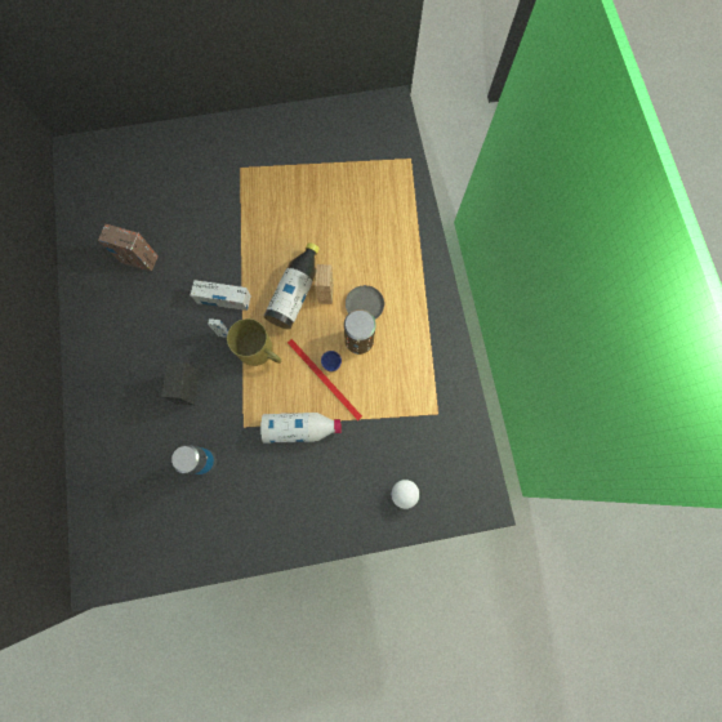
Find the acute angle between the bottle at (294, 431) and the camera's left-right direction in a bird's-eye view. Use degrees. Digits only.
2
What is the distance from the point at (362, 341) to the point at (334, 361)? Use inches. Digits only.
5
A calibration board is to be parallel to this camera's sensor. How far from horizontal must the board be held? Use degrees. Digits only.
14
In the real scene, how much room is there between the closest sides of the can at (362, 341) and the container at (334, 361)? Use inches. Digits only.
1
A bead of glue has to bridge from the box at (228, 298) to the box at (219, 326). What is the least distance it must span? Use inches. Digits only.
2
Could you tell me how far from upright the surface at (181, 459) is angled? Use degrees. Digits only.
90
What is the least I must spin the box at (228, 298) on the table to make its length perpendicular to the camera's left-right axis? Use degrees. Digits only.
84
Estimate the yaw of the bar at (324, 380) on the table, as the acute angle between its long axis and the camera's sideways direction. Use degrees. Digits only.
48
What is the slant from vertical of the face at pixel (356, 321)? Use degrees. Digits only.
90
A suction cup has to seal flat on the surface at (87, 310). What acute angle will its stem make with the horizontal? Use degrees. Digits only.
90
